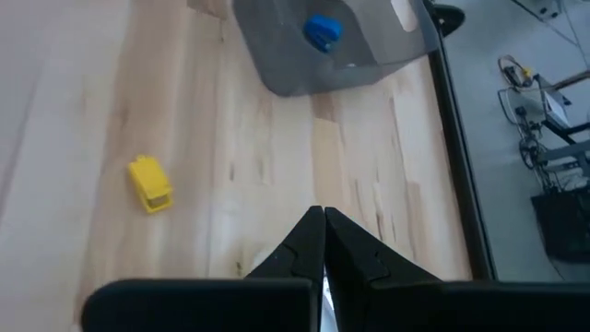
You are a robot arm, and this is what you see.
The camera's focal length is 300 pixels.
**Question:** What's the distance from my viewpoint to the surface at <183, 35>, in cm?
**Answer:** 26.7 centimetres

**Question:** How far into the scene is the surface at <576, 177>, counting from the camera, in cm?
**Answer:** 241.1 centimetres

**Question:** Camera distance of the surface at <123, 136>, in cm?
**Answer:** 21.9 centimetres

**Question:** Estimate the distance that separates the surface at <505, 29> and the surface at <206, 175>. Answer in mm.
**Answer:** 4024 millimetres

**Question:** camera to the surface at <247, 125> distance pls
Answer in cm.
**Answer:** 27.3 centimetres

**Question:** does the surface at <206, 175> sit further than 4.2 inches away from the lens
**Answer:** yes

